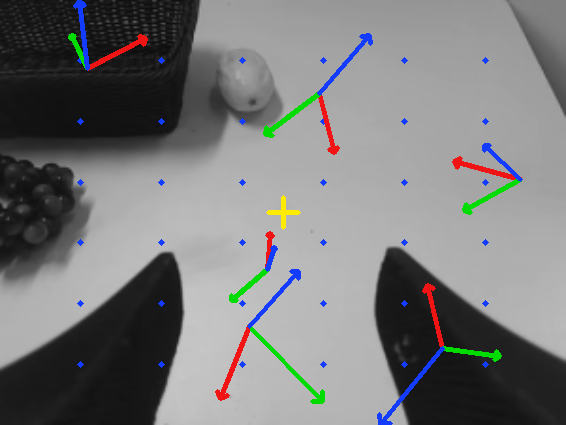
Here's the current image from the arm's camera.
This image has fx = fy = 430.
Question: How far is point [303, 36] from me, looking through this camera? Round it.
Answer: 60 cm.

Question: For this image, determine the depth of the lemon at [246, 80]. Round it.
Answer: 47 cm.

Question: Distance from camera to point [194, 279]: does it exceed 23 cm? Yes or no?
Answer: Yes.

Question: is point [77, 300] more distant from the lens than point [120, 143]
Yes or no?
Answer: No.

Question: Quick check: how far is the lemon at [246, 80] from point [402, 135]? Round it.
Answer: 18 cm.

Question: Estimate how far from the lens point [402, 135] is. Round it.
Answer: 47 cm.

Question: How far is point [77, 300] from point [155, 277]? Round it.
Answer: 34 cm.

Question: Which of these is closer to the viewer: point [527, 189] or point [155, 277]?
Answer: Point [155, 277].

